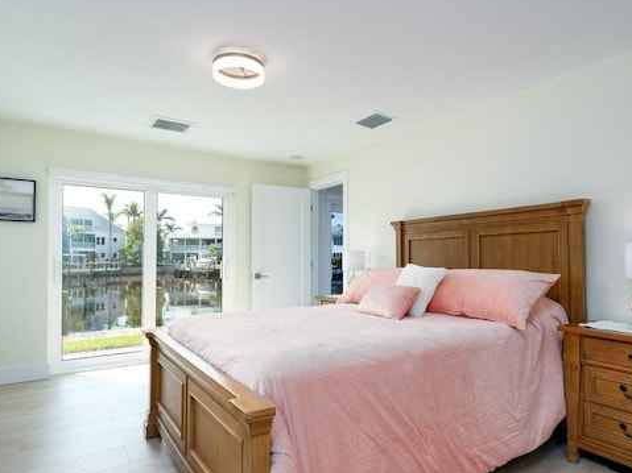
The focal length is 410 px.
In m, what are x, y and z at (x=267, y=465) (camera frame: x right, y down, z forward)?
(-0.15, 0.72, 1.29)

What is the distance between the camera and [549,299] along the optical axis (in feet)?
8.47

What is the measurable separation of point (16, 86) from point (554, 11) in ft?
11.6

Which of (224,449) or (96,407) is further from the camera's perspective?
(96,407)

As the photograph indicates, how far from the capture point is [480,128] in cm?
329

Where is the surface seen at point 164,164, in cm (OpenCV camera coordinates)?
(-165, -79, 473)

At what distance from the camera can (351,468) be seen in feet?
4.72

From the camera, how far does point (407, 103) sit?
3291mm

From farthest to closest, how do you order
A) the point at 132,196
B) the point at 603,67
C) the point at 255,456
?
the point at 132,196 → the point at 603,67 → the point at 255,456

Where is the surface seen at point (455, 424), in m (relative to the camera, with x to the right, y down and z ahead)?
(0.63, 0.85, 1.78)

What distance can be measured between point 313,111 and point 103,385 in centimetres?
301

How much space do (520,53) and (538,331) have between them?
5.45ft

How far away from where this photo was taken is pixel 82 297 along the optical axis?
14.4 feet

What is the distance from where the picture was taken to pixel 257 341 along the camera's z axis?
185 cm

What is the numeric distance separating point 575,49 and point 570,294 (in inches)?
58.6

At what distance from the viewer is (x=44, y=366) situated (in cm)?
406

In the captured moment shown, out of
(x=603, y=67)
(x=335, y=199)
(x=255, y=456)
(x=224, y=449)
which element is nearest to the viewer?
(x=255, y=456)

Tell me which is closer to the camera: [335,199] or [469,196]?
[469,196]

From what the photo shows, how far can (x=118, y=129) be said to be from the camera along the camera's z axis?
418cm

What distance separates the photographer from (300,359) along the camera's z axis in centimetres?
154

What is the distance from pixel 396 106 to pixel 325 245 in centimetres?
302

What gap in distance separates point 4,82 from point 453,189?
346 cm
